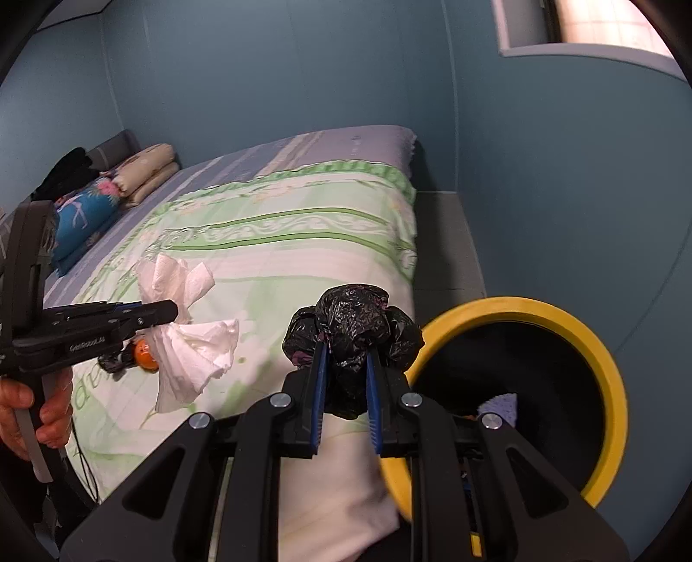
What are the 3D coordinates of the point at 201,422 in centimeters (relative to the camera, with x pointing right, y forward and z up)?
(-4.3, 6.2, -4.2)

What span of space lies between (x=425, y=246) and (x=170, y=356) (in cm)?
120.8

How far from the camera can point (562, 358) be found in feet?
0.748

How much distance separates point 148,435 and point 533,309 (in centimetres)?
49.5

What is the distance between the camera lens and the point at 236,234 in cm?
54.4

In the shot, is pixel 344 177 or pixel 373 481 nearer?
pixel 373 481

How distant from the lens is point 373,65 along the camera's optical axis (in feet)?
3.642

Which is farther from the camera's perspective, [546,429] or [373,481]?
[546,429]

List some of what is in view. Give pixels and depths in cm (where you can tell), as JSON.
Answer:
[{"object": "yellow-rimmed bin", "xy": [605, 359]}, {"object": "tissue", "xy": [194, 350], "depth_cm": 16.0}, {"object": "crumpled black plastic bag", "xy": [352, 324], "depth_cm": 11.7}]

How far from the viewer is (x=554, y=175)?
0.376m

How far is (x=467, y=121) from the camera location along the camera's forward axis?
40.25 inches

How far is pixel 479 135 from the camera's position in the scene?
2.874 ft

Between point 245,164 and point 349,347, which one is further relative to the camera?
point 245,164

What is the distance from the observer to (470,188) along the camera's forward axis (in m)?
1.176

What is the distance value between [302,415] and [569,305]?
502mm

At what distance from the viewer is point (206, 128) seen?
1.508 metres

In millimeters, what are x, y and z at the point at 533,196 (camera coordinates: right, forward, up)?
(445, 495, 200)

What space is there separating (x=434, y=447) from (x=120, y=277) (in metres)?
0.840
